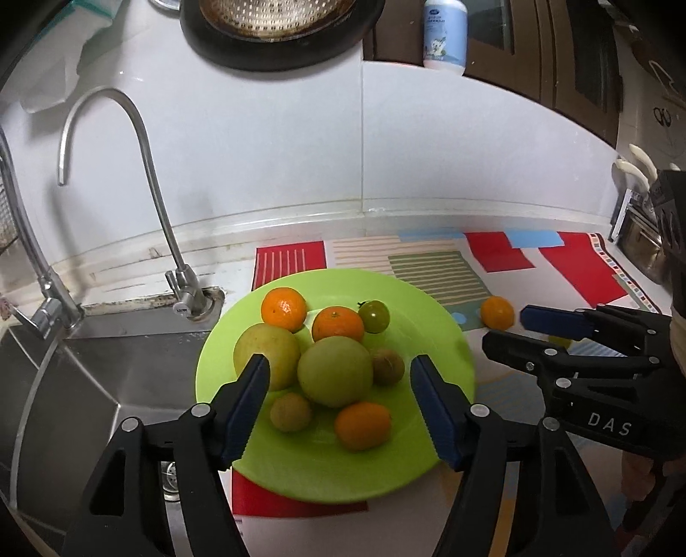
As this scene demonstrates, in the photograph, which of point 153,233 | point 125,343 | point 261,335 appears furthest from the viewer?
point 153,233

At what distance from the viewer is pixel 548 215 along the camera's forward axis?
0.371 m

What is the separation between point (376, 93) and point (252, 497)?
39.6 cm

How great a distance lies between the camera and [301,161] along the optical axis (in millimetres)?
291

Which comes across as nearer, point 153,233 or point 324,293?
point 324,293

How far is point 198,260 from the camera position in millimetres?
330

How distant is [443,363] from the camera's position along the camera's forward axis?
192 millimetres

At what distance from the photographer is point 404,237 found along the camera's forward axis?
0.350 m

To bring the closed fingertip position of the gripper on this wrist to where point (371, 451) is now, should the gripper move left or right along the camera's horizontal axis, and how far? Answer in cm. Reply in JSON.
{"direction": "right", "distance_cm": 2.0}

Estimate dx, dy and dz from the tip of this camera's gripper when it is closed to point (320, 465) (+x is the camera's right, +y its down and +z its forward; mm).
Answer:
(-12, 73, 6)

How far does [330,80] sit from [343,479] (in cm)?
36.6

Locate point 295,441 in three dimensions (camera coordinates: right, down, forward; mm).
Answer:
(-30, 100, 153)

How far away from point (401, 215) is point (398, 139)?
10.4 centimetres

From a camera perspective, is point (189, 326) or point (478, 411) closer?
point (478, 411)

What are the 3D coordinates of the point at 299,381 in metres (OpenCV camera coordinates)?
(-0.026, 0.057, 0.158)

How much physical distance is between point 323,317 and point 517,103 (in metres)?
0.410

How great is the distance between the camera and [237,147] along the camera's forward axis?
26.4 cm

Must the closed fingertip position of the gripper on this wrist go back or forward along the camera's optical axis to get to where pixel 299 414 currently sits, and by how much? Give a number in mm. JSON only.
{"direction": "forward", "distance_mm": 22}

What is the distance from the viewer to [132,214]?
28.2 centimetres

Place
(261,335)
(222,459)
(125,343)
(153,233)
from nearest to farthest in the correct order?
(222,459) → (261,335) → (125,343) → (153,233)

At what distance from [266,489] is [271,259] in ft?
0.821

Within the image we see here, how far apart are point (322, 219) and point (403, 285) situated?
144mm

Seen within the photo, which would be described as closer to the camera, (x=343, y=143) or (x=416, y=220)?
(x=343, y=143)

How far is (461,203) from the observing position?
0.354 meters

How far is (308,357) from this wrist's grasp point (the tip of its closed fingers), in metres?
0.036

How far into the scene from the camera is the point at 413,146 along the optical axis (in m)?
0.294

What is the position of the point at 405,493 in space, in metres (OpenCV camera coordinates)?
(0.042, 0.129, 0.128)
